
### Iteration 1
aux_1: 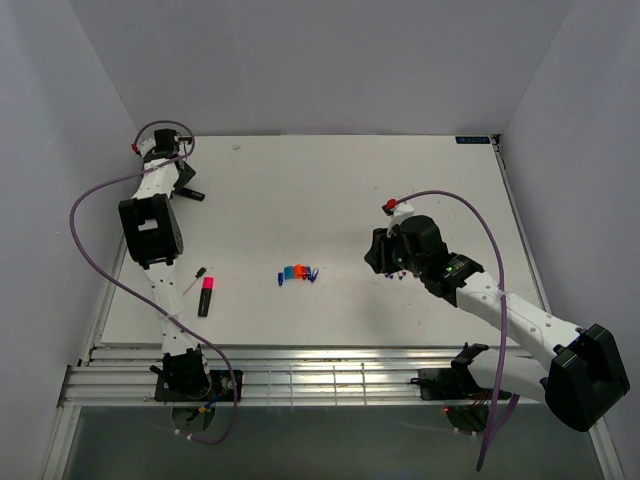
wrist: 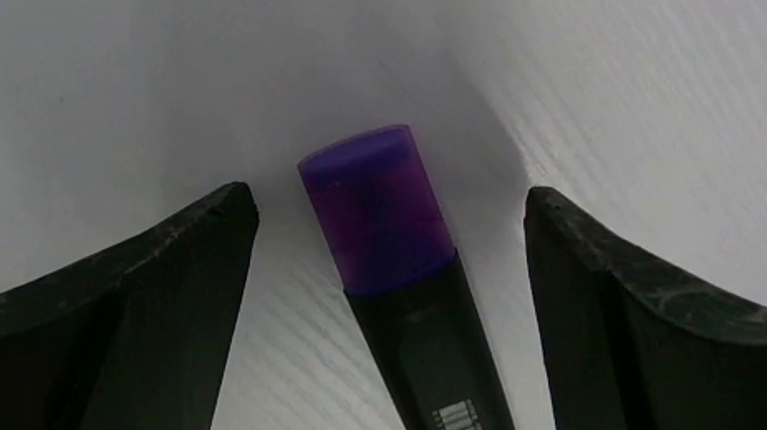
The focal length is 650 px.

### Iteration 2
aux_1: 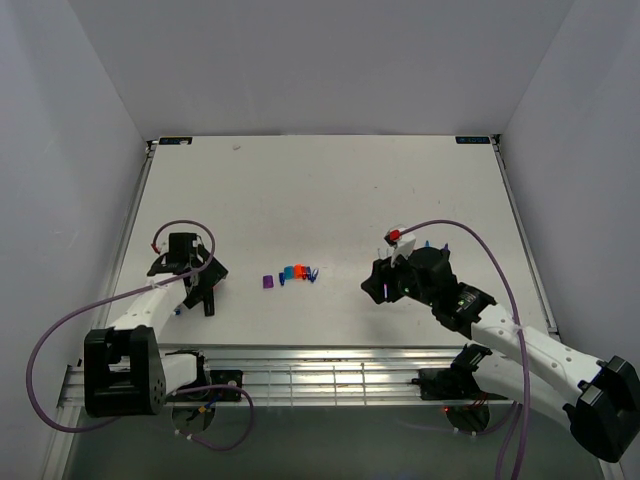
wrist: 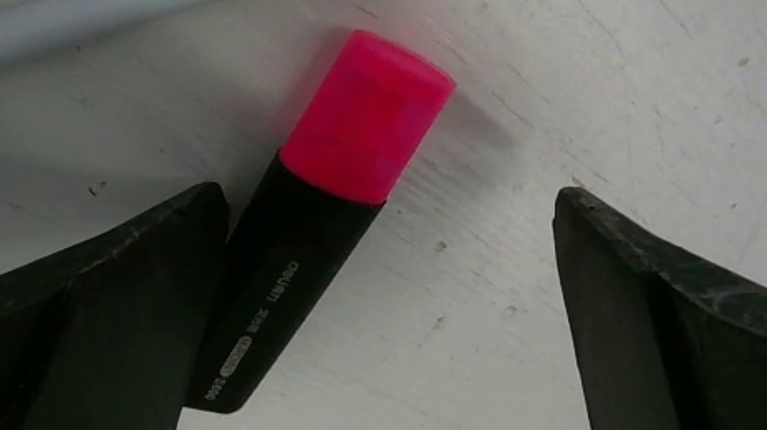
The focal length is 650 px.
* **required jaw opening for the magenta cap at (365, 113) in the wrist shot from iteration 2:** 2.5 centimeters
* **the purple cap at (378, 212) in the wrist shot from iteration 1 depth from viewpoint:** 13.6 centimeters
